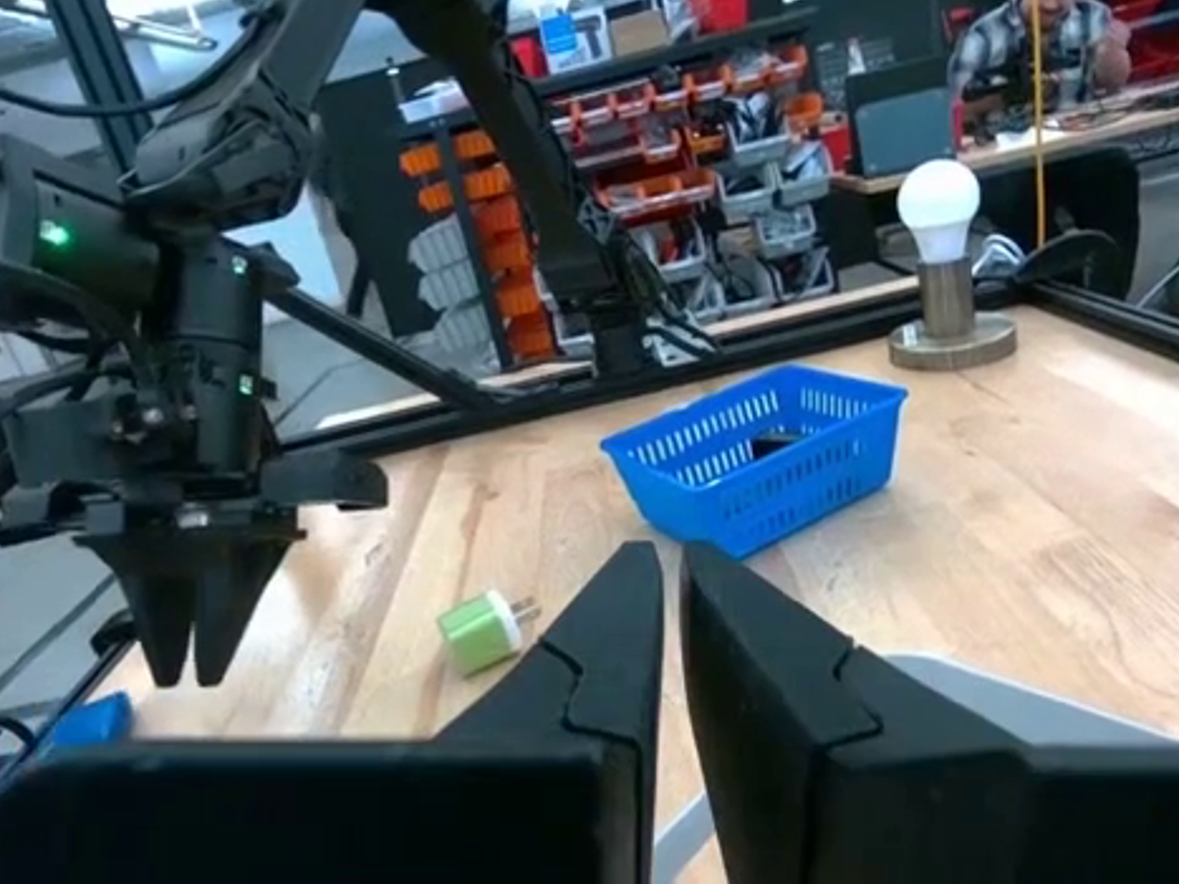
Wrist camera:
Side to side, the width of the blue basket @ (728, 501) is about 0.159m.
